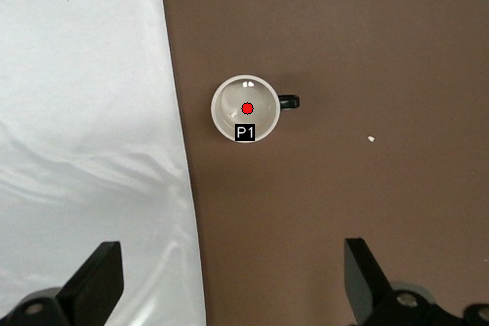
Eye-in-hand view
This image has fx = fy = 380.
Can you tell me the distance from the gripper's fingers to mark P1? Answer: 0.449 meters.
